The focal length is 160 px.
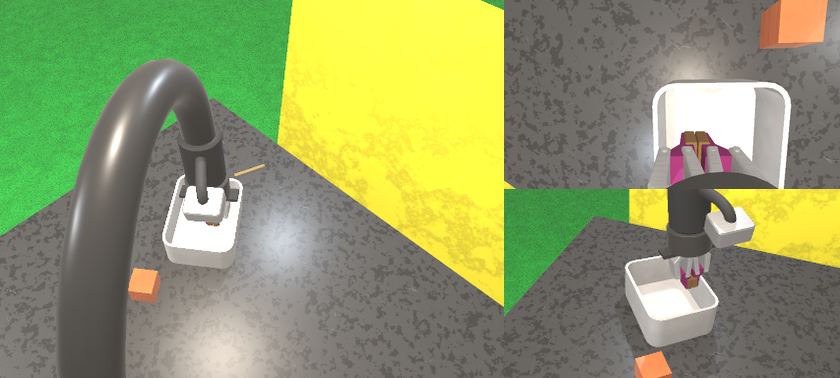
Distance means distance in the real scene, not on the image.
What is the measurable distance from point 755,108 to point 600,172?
220 mm

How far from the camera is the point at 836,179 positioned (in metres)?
0.197

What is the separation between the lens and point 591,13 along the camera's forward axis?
19.3cm

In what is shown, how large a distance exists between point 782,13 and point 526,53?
0.964 feet

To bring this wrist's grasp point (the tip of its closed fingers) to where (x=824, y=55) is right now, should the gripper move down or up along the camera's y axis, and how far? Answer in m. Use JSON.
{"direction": "up", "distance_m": 0.084}

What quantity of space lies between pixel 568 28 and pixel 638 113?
136 mm

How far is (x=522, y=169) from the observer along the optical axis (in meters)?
0.233

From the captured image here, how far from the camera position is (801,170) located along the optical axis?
0.199m

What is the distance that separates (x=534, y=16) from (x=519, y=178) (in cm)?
23.0

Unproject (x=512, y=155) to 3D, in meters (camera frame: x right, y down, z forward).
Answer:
(-0.231, 0.088, 0.231)

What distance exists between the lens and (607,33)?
0.639ft

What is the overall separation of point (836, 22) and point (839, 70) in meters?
0.051

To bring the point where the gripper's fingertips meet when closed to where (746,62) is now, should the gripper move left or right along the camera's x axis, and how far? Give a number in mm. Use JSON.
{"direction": "right", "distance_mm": 68}

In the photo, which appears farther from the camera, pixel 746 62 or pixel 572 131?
pixel 572 131

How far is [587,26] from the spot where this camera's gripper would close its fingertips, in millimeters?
185

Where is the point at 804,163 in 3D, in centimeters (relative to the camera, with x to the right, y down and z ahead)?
(16.3, 8.5, 19.7)

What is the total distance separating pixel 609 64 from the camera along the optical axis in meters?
0.200

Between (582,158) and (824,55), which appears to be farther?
(582,158)

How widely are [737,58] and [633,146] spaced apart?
171mm

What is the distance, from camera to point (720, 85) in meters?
0.134

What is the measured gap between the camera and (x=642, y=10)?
0.188 meters

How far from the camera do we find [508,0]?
0.654 ft

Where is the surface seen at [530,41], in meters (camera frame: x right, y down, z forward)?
(-0.181, -0.067, 0.205)

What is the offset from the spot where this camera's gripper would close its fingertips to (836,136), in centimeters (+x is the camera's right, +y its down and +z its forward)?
(17.7, 0.9, 5.9)
